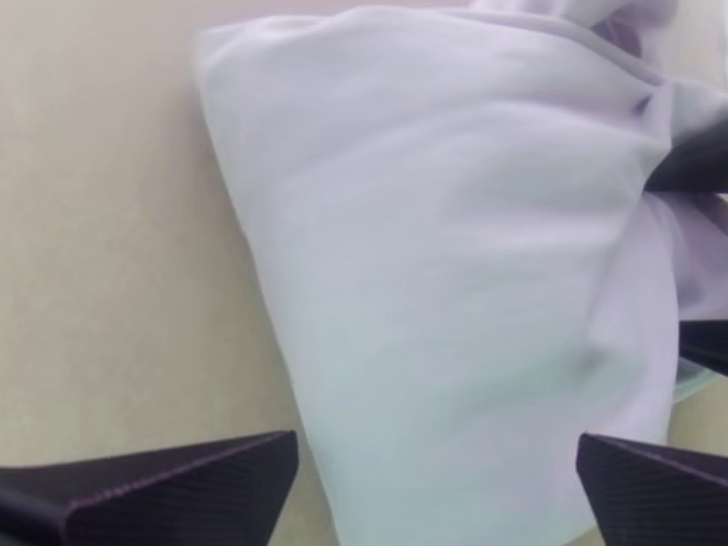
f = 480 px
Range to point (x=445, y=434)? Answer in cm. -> 11.6
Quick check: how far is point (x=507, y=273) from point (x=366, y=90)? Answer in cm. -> 6.0
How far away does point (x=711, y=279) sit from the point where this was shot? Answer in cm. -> 19.3
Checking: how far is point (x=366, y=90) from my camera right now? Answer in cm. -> 12.0
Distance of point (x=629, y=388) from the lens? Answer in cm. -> 12.3
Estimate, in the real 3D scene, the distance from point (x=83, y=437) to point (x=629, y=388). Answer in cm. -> 16.0
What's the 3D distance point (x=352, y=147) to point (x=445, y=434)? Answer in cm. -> 7.7
